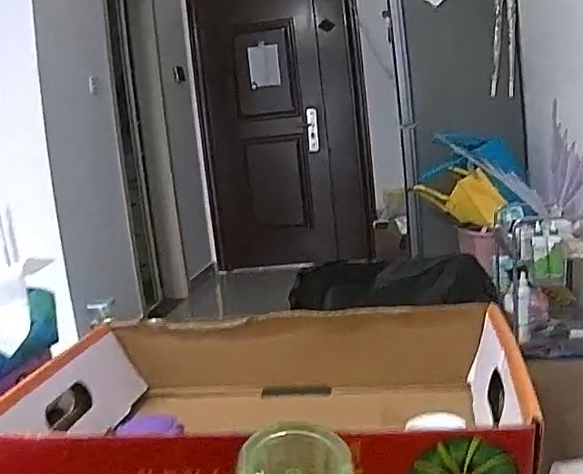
### What's the extra depth of the surface at x=354, y=5 beyond the surface at x=423, y=398, in m? Number only.
4.02

### What's the extra depth of the surface at x=245, y=228 beyond the surface at x=542, y=195, in m? Number only.
2.28

### What's the extra depth of the surface at x=239, y=25 beyond the surface at x=120, y=152, in m? Number only.
1.14

### What's the depth to the surface at x=105, y=126, in m? Number only.
3.33

### Could you work out the distance between the surface at x=120, y=152 and the surface at x=245, y=228, in m? Number only.
1.52

